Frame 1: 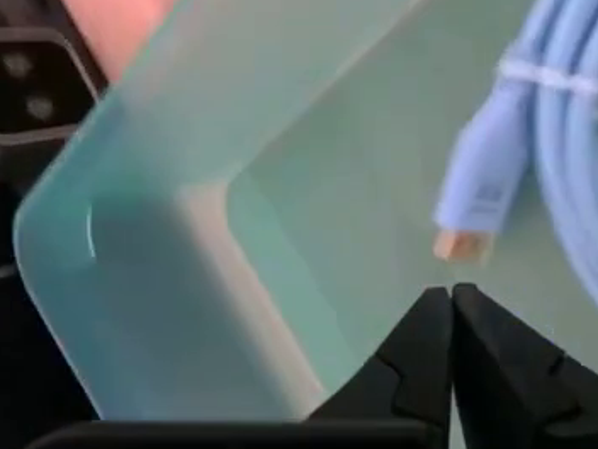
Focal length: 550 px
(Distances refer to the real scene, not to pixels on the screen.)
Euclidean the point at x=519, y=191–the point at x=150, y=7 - 151 mm
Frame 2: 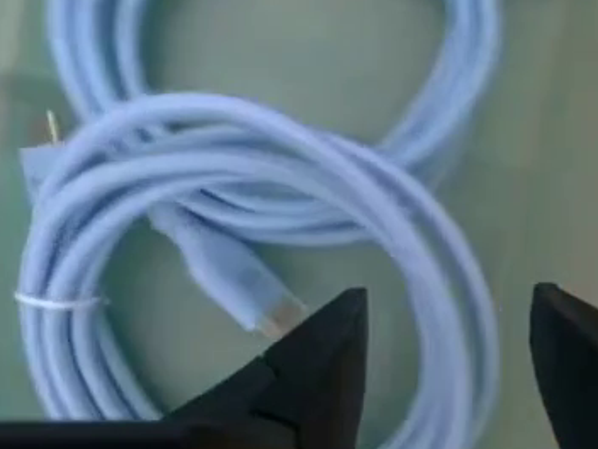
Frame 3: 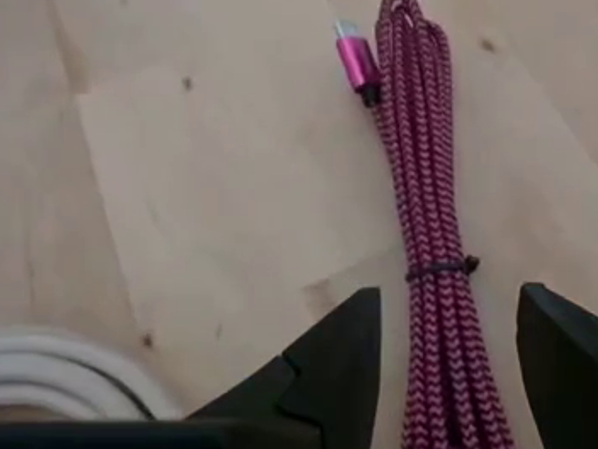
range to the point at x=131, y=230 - 175 mm
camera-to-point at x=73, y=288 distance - 173 mm
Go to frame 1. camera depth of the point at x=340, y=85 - 167 mm
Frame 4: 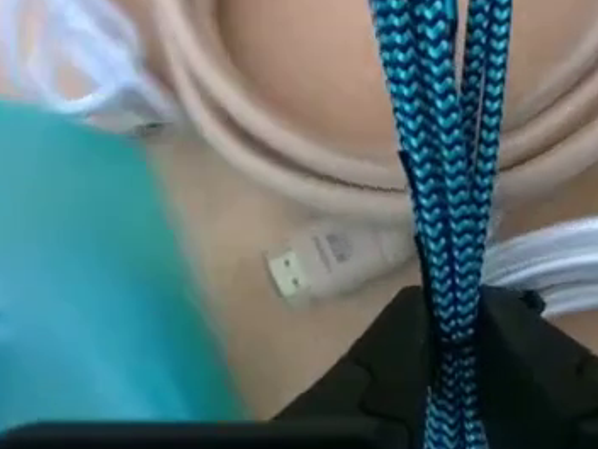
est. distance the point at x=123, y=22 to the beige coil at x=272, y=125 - 56 mm
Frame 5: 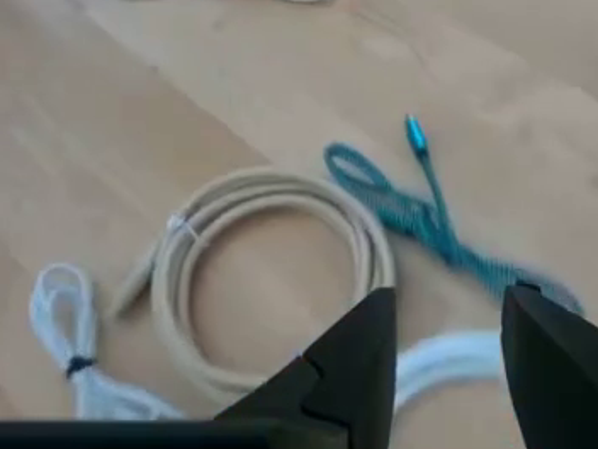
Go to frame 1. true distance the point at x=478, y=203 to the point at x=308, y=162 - 66 mm
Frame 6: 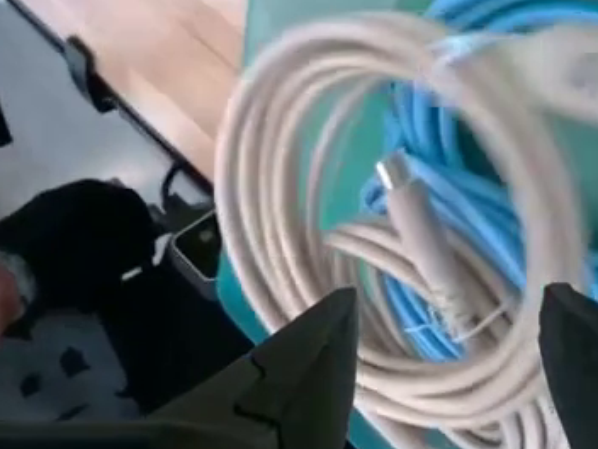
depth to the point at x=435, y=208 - 180 mm
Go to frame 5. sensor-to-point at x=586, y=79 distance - 289 mm
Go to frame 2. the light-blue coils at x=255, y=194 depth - 177 mm
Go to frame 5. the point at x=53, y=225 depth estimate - 360 mm
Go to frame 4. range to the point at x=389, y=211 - 119 mm
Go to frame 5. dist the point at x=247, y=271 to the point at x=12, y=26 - 291 mm
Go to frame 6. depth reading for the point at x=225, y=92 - 345 mm
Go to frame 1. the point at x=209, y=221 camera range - 216 mm
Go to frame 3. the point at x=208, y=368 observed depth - 155 mm
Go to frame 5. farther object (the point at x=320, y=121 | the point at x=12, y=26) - the point at x=12, y=26
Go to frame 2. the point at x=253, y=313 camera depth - 179 mm
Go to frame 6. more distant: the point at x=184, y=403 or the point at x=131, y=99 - the point at x=131, y=99
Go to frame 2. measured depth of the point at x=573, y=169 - 173 mm
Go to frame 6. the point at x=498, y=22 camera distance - 164 mm
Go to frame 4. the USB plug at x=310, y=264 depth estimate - 143 mm
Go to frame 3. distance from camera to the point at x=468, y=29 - 173 mm
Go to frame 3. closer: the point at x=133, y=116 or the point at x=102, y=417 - the point at x=102, y=417
